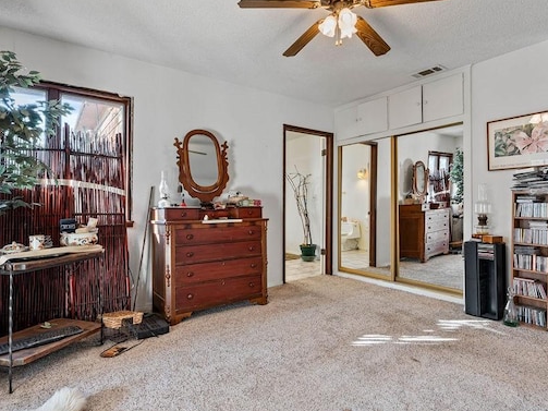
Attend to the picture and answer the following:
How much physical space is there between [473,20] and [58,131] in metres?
3.69

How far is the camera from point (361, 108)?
471 cm

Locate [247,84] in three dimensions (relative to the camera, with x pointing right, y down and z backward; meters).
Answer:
(-0.33, -1.53, -4.10)

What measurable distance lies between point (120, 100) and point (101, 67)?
342 mm

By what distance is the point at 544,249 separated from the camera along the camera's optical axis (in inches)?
118

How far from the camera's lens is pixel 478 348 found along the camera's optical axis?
2.45 metres

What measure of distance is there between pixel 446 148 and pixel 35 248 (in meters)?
4.40

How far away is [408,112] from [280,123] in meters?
1.67

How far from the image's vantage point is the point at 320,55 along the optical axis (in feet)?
10.7

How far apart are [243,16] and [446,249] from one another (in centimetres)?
379

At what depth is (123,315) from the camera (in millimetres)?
2683

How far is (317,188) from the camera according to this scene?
6252 mm

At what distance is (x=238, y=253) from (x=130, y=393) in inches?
67.0

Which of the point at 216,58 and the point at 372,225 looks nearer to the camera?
the point at 216,58

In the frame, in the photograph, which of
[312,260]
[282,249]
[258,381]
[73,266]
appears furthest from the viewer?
[312,260]

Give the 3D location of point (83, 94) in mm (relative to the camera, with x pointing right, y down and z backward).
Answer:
(-1846, -1077, -3156)

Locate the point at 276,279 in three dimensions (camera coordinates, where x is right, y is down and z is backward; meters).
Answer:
(0.03, 1.02, -4.46)

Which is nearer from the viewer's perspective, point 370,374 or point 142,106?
point 370,374

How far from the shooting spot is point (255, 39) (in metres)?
2.95

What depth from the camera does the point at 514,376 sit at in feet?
6.64

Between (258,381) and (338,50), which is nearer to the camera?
(258,381)

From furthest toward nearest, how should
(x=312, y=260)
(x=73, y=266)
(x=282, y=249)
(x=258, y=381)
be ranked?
(x=312, y=260) > (x=282, y=249) > (x=73, y=266) > (x=258, y=381)

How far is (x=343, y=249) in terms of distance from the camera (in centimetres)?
521
